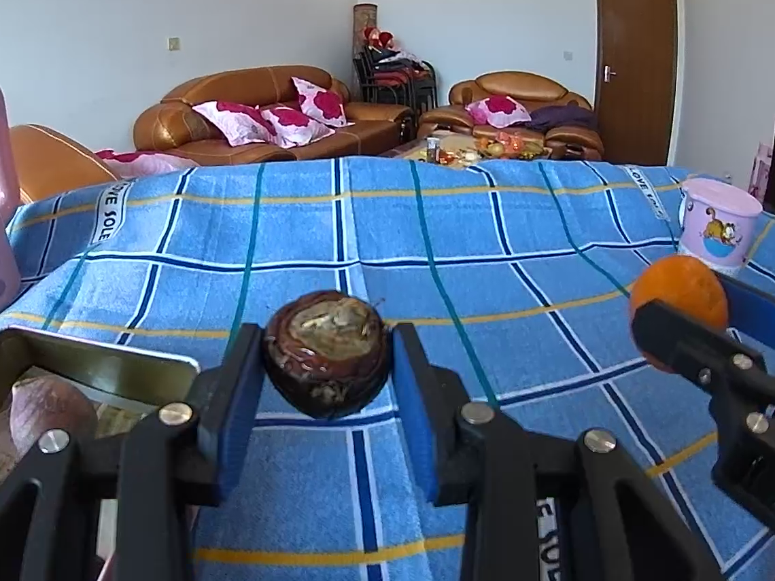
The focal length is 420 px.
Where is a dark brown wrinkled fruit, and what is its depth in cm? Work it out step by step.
Pixel: (326, 355)
Endpoints: (264, 360), (390, 348)
Size in the image = sqrt((390 - 264)^2 + (360 - 348)^2) = 127 px
Actual size ≈ 3.4 cm
Depth = focal length * actual size / size in the image = 420 * 3.4 / 127 = 11.2 cm
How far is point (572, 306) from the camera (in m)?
0.275
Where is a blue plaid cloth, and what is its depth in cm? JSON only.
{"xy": [407, 242], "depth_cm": 36.0}
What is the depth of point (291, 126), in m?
2.484
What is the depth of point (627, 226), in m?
0.371
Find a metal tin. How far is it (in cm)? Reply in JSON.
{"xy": [101, 361], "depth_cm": 19.5}
